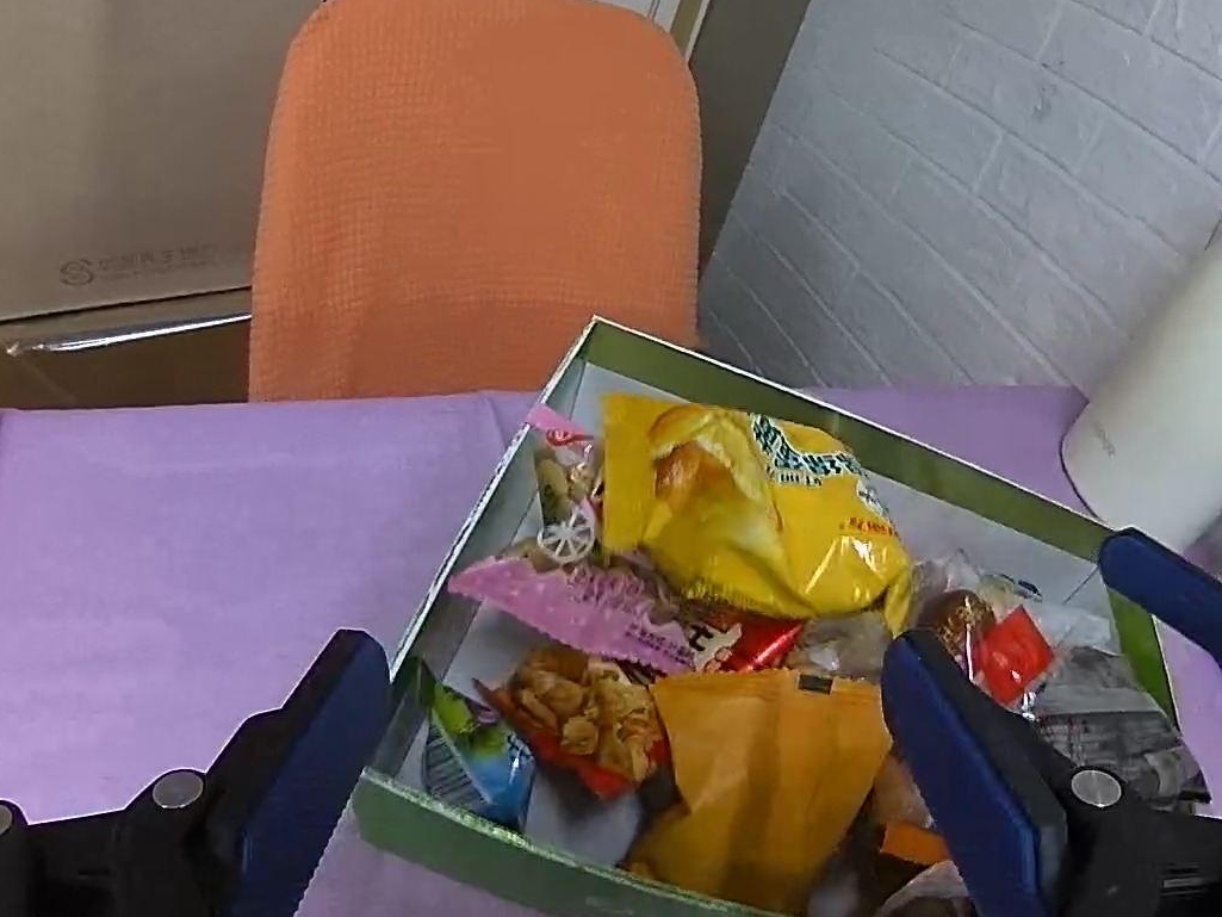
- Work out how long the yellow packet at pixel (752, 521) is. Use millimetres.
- 88 mm
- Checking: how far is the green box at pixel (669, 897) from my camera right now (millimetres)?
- 142 mm
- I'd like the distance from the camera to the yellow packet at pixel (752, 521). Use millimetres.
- 199 mm
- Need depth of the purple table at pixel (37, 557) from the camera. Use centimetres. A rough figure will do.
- 21 cm
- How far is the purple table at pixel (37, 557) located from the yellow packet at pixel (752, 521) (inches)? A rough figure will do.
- 10 in
